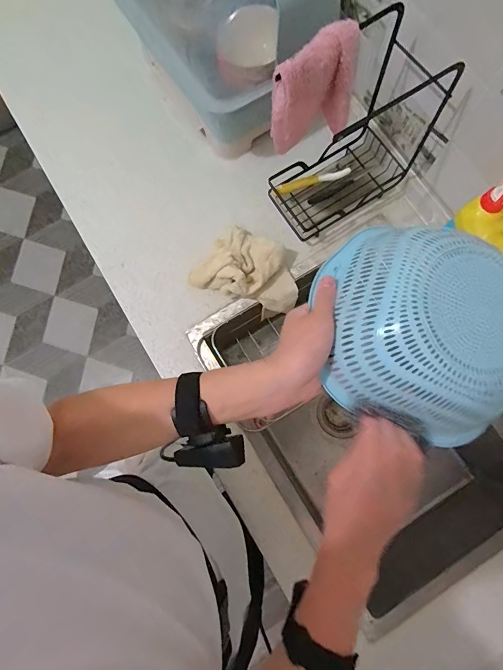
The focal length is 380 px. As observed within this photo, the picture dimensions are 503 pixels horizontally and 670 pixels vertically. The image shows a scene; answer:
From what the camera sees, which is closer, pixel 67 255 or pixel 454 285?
pixel 454 285

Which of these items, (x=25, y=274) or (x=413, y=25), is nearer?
(x=413, y=25)

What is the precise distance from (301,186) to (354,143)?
0.460 feet

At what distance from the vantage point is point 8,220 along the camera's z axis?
1.574 meters

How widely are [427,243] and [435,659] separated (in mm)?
651

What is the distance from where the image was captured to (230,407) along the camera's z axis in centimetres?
36.3

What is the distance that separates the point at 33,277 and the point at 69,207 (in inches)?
37.52

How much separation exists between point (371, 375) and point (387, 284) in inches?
3.34

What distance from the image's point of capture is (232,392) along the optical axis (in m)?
0.362

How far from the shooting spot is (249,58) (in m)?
0.667

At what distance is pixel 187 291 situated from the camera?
723 millimetres

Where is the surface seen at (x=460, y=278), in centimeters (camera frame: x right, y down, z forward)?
(19.0, -5.1, 34.4)

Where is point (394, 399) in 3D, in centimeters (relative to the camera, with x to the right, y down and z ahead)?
(13.4, 6.0, 35.5)

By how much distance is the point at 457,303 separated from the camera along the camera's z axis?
0.340 metres

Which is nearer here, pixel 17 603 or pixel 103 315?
pixel 17 603

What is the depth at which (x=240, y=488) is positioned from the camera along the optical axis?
2.071ft

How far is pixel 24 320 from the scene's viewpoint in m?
1.527

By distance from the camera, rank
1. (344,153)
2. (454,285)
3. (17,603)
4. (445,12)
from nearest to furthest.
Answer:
(17,603) < (454,285) < (445,12) < (344,153)

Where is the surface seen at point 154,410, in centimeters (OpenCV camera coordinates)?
(-9.2, 7.2, 36.2)

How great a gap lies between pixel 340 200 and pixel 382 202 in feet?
0.307

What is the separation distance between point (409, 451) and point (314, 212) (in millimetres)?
507

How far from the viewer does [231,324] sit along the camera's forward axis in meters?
0.709

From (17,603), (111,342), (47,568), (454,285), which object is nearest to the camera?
(17,603)
